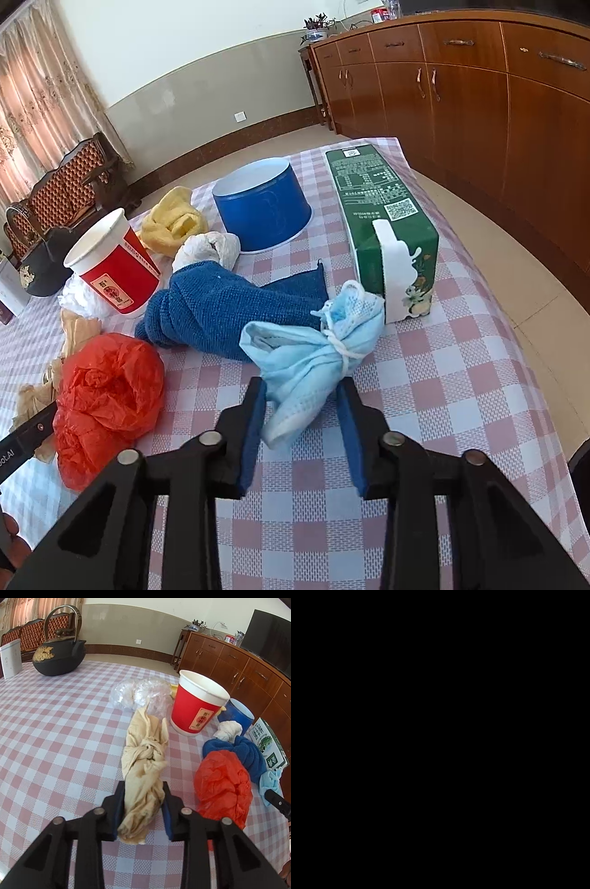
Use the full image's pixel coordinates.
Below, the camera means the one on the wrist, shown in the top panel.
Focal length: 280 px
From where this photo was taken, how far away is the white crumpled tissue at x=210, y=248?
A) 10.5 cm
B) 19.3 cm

B

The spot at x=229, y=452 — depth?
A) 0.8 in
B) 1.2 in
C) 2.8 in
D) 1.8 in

C

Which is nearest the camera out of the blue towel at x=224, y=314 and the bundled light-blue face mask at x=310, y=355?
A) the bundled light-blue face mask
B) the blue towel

A

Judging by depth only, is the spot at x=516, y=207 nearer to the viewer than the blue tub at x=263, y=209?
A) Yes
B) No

B

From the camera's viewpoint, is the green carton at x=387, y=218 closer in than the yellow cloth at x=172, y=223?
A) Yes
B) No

A

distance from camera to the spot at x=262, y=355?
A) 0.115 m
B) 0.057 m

A

